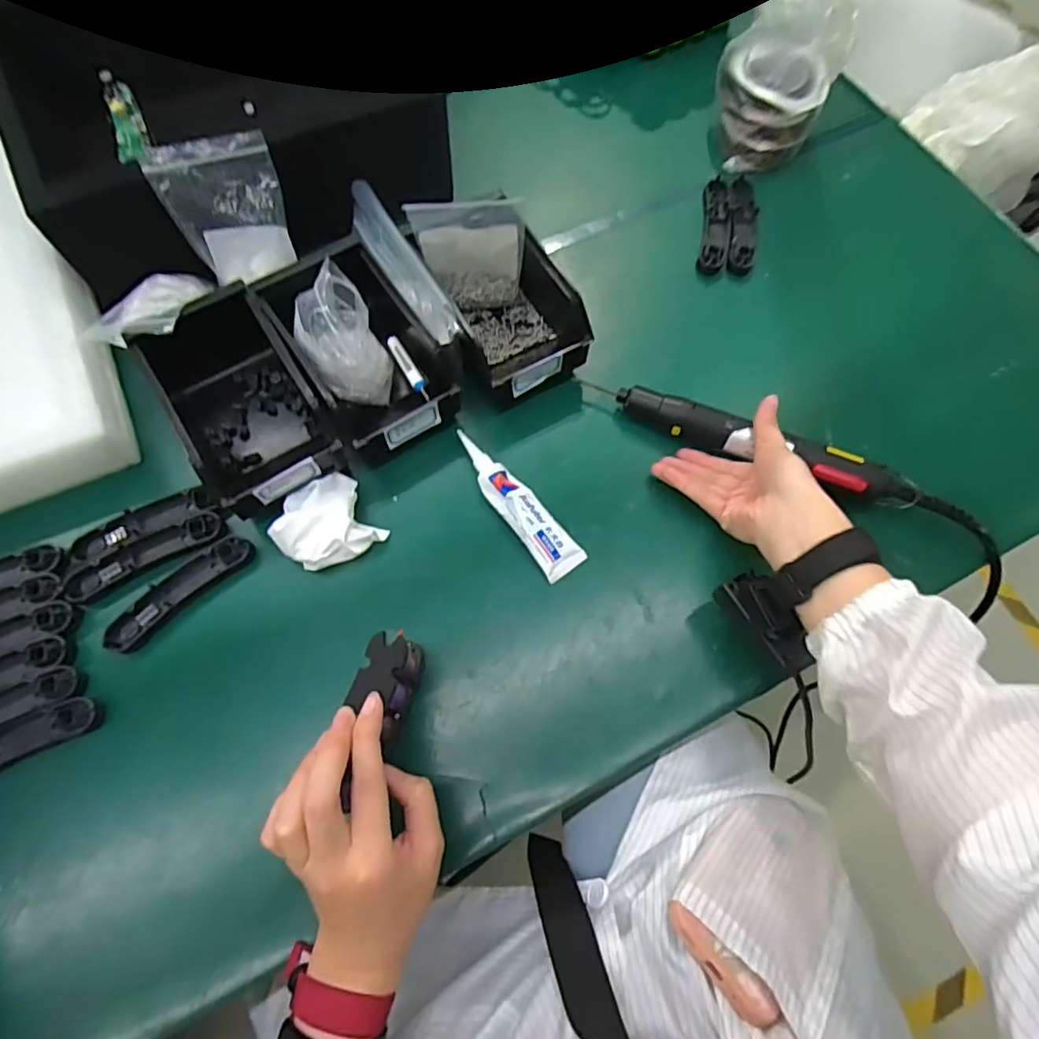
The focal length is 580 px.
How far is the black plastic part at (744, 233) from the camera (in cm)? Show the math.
Edge pixels: (744, 176), (740, 277)
Physical size across the line of sight ≈ 10.7 cm
Apparent size = √((744 − 740)² + (277 − 176)²) = 101 px
Depth = focal length × physical size / apparent size = 580 × 10.7 / 101 = 61.4 cm
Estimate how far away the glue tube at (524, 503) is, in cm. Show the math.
Edge pixels: (459, 429), (569, 573)
Physical size across the line of sight ≈ 15.3 cm
Apparent size = √((569 − 459)² + (573 − 429)²) = 181 px
Depth = focal length × physical size / apparent size = 580 × 15.3 / 181 = 49.0 cm
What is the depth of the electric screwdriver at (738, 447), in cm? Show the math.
Edge pixels: (581, 383), (921, 494)
Physical size across the line of sight ≈ 31.1 cm
Apparent size = √((921 − 581)² + (494 − 383)²) = 358 px
Depth = focal length × physical size / apparent size = 580 × 31.1 / 358 = 50.4 cm
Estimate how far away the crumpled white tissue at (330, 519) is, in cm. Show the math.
Edge pixels: (270, 539), (357, 482)
Physical size across the line of sight ≈ 8.5 cm
Apparent size = √((357 − 270)² + (539 − 482)²) = 104 px
Depth = focal length × physical size / apparent size = 580 × 8.5 / 104 = 47.4 cm
